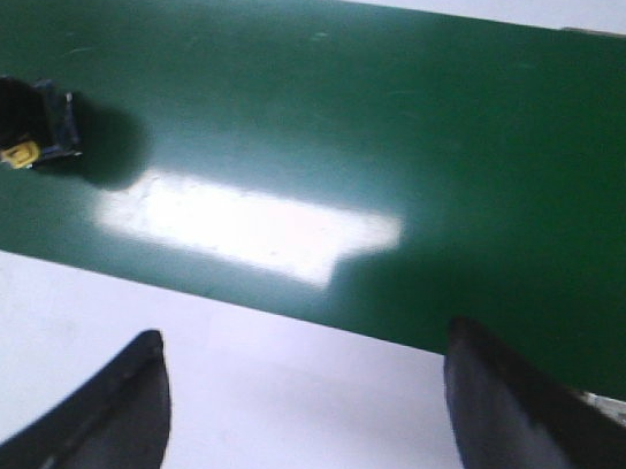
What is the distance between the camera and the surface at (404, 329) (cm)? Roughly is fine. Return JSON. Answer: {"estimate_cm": 25}
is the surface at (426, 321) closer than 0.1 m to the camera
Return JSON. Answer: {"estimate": false}
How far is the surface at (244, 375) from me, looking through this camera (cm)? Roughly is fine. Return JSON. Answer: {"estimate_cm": 33}
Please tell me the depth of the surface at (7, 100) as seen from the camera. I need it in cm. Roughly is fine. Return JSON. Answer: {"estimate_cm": 21}
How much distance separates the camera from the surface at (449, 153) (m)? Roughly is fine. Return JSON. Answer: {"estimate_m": 0.25}
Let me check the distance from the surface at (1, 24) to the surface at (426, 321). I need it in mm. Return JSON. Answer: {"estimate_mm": 250}
